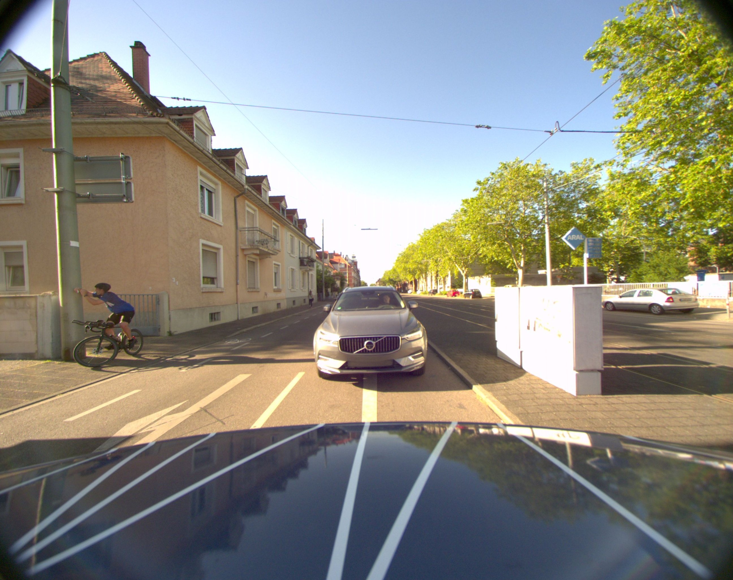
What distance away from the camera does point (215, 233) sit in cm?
1217

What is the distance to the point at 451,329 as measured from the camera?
954 centimetres

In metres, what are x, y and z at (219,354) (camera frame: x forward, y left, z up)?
(7.35, 4.24, -1.77)

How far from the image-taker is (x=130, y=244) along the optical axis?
362 inches

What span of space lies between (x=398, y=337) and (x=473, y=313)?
504 inches

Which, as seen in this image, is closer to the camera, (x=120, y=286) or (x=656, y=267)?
(x=120, y=286)

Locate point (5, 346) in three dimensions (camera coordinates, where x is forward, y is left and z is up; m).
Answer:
(5.81, 8.18, -1.20)

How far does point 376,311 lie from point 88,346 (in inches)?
250

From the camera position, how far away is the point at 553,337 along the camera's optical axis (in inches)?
139

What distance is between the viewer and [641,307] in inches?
573

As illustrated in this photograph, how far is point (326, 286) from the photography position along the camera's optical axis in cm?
3963

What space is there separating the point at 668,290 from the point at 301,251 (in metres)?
27.0

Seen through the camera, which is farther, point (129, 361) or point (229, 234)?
point (229, 234)

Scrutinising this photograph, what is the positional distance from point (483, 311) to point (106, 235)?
58.9 feet

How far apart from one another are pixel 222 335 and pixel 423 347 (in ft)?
29.4

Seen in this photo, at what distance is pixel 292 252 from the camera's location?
24799 millimetres

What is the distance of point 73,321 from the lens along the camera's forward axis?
590 centimetres

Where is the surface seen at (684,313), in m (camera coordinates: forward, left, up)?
(13.68, -16.83, -1.08)

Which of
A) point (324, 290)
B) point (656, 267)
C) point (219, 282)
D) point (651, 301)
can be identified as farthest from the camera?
point (324, 290)

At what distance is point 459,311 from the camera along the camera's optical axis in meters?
16.9

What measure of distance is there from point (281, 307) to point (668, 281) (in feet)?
101

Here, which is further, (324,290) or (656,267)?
(324,290)

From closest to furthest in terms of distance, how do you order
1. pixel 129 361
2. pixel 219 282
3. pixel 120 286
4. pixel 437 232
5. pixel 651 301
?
pixel 129 361 < pixel 120 286 < pixel 219 282 < pixel 651 301 < pixel 437 232
